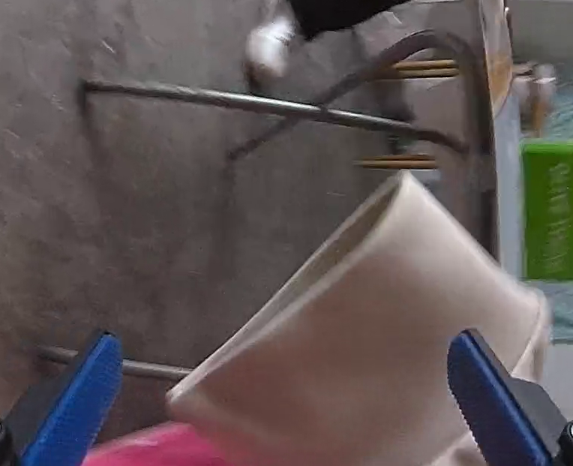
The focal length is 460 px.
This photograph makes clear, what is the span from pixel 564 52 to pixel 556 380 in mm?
1522

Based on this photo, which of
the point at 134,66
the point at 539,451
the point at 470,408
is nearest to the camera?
the point at 539,451

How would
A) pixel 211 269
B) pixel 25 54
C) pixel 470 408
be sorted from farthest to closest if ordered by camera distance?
pixel 211 269 → pixel 25 54 → pixel 470 408

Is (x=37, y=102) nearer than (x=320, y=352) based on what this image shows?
No

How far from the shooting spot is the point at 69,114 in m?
0.53

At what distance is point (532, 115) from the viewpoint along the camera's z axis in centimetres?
180.0

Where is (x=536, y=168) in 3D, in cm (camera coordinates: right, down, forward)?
(38.4, -9.6, 63.6)

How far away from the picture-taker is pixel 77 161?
1.810 feet

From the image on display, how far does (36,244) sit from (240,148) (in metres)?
0.48

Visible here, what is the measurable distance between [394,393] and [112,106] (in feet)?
1.91

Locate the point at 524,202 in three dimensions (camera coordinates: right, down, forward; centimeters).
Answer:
(37.5, -4.4, 66.4)

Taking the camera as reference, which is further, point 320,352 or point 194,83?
point 194,83

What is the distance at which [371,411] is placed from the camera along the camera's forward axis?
135mm

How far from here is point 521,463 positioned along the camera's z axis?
0.235 ft

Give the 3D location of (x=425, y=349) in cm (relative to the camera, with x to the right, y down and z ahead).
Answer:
(4.2, 3.6, 13.5)

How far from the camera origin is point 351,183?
1497mm

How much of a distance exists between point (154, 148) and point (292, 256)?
0.54 metres

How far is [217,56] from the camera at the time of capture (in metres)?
0.81

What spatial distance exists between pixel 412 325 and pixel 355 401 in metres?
0.03

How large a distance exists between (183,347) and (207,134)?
0.37m

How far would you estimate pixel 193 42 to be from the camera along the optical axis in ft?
2.45

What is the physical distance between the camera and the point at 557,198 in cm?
64.1
